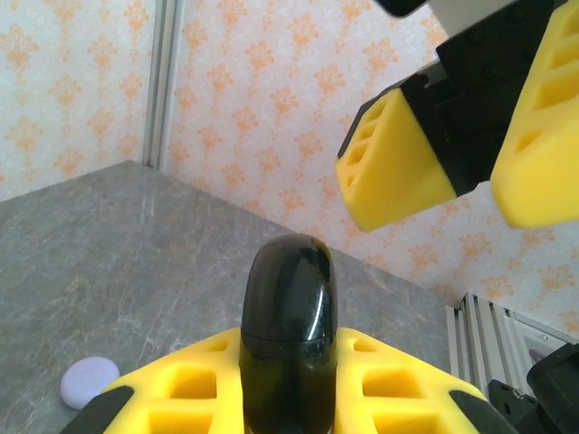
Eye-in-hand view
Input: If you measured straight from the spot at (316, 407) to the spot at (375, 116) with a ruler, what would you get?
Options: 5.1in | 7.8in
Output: 5.1in
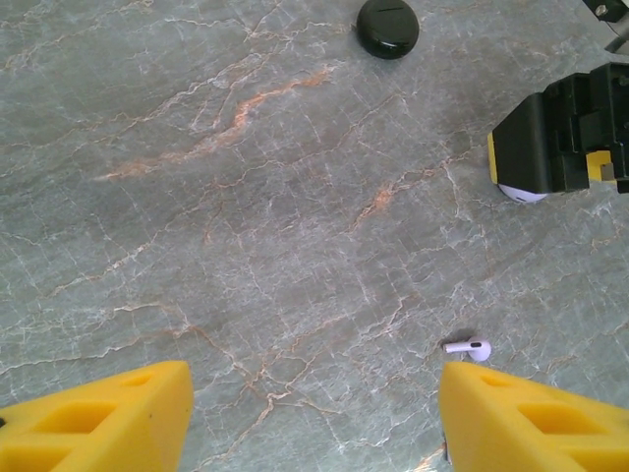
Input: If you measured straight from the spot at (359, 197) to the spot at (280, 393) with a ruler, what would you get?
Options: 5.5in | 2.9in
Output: 5.5in
